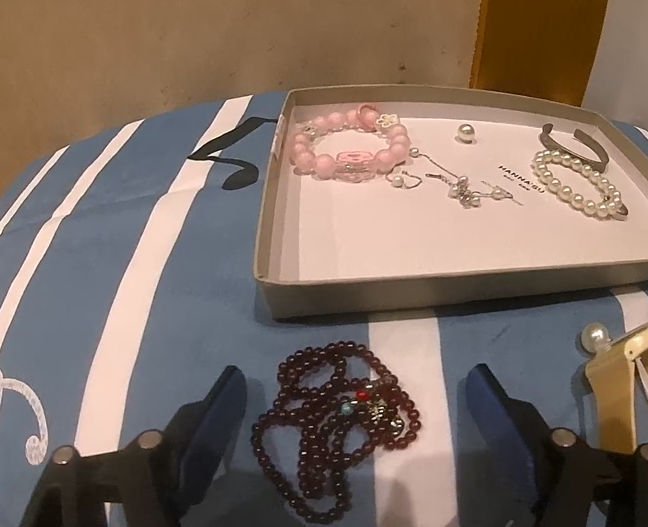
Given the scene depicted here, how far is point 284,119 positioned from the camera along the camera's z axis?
208 mm

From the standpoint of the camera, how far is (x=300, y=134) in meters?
0.220

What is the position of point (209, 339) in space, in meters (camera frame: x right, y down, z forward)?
(-0.050, 0.032, 0.136)

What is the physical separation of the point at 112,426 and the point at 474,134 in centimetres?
28.1

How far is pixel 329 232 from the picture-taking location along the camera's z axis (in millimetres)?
170

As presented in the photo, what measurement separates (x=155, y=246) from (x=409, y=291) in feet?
0.466

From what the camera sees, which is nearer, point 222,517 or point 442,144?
point 222,517

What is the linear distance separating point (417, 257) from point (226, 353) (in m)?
0.096

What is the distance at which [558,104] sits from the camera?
22.8cm

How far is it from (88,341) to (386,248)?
0.524 ft

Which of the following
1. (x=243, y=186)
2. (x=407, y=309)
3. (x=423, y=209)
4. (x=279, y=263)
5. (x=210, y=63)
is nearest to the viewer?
(x=407, y=309)

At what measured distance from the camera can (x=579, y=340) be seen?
0.381ft

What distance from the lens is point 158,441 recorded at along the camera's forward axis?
0.068 meters

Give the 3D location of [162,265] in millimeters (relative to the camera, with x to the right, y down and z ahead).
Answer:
(-87, 0, 167)

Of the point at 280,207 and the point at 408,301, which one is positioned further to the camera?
the point at 280,207

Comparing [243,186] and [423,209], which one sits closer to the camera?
[423,209]

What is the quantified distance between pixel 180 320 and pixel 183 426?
0.075 m

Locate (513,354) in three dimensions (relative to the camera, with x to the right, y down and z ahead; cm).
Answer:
(7.6, 3.6, 11.7)

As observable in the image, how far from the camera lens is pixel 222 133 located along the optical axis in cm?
26.2

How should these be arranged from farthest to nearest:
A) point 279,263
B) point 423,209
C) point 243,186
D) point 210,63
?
point 210,63 > point 243,186 > point 423,209 > point 279,263

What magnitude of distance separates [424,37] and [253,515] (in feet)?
1.374

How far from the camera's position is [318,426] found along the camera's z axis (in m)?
0.106

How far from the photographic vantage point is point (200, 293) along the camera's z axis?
0.152 meters
